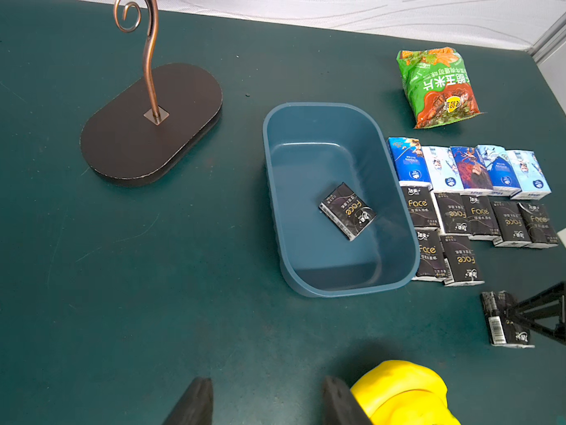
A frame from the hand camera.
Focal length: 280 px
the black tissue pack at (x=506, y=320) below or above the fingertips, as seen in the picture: Above
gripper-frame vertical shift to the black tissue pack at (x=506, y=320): 153 millimetres down
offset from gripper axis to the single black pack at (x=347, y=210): 104 millimetres right, 45 millimetres down
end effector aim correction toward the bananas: 128 millimetres right, 155 millimetres down
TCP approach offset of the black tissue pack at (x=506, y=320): 203 millimetres
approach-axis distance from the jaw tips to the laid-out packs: 305 millimetres
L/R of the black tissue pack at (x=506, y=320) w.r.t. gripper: Right
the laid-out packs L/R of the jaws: Right
